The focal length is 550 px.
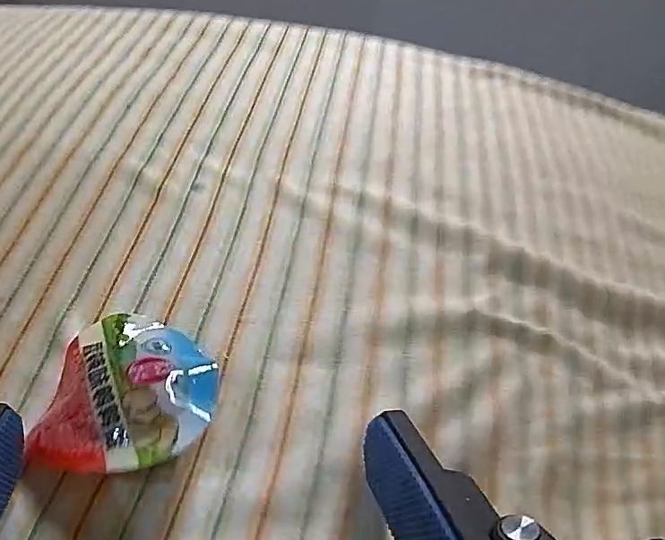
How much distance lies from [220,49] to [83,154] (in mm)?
91

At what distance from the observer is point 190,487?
11.2cm

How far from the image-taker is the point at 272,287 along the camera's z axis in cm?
15.4

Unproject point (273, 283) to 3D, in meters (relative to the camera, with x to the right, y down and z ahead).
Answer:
(-0.016, 0.004, 0.155)

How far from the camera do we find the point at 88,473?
10.8cm

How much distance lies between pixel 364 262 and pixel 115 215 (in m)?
0.078

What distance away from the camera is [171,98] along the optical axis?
20.4 centimetres

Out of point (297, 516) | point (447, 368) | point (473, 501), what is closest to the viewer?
point (473, 501)

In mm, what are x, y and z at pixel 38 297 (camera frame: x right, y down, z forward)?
(-80, 8, 136)

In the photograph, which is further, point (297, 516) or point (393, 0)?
point (393, 0)

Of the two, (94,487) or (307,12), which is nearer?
(94,487)

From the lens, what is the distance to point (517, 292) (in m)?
0.168

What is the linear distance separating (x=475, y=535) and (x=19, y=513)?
0.303 feet

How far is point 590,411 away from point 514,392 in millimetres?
26

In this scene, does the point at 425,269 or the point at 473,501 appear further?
the point at 425,269

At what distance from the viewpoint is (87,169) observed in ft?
0.562

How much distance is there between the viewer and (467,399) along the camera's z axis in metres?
0.140

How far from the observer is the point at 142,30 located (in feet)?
0.783

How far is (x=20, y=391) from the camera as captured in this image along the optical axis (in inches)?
4.61

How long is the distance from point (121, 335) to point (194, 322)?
2.5 centimetres

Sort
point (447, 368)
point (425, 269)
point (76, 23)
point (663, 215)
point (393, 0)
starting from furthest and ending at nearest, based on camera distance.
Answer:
point (393, 0) → point (76, 23) → point (663, 215) → point (425, 269) → point (447, 368)

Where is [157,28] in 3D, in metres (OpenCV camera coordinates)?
(-0.080, -0.119, 0.241)
